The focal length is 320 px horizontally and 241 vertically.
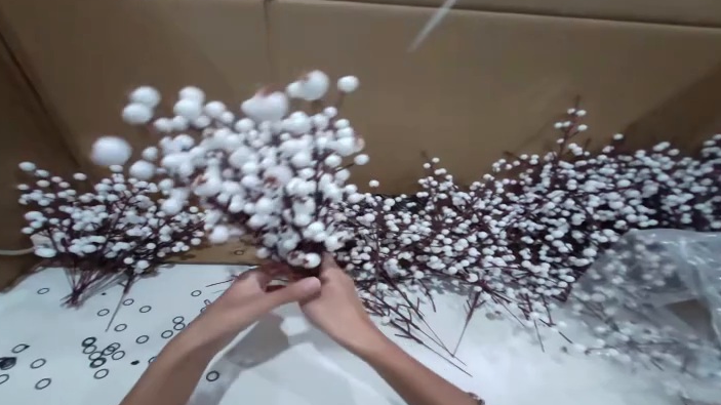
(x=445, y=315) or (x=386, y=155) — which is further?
(x=386, y=155)

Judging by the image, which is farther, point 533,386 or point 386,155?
point 386,155

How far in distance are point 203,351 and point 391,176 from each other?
494mm

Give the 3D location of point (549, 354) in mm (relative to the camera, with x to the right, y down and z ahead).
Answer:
(246, 266, 411)

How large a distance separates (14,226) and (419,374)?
1.929 ft

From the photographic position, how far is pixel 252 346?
0.374 m

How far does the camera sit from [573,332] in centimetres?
44.8

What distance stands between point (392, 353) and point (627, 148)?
633mm

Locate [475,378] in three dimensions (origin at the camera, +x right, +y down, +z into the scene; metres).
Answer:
(0.136, 0.278, 0.361)

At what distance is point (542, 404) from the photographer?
340mm

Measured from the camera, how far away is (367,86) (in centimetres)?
61.0

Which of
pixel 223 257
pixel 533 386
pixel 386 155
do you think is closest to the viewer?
pixel 533 386

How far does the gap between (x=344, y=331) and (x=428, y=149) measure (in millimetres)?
495

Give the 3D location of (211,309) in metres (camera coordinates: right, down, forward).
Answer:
(-0.131, 0.125, 0.262)

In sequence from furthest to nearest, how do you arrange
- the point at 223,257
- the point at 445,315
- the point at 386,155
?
1. the point at 386,155
2. the point at 223,257
3. the point at 445,315

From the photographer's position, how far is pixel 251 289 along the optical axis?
277 mm

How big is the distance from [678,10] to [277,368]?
80.0 centimetres

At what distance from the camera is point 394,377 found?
25.6cm

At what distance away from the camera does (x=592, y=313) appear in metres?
0.455

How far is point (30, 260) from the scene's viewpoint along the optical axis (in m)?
0.465

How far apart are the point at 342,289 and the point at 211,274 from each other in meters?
0.303

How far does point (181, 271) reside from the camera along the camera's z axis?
1.601 feet
